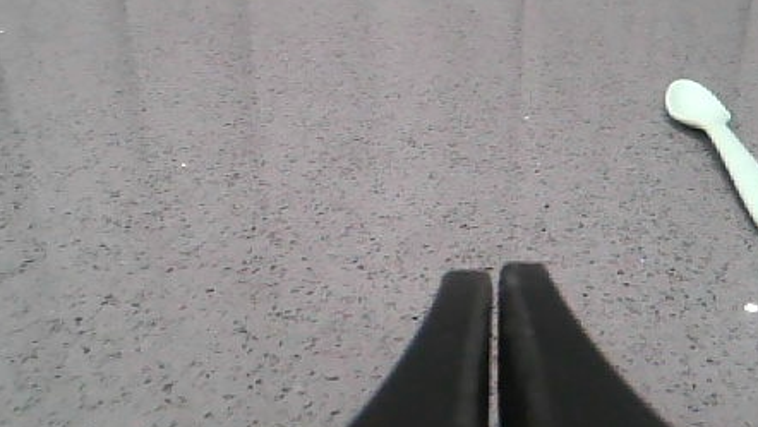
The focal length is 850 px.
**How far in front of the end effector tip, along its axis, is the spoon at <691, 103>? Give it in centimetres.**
About 33.2cm

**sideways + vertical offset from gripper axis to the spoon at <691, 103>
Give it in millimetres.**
Right: 117mm / down: 97mm

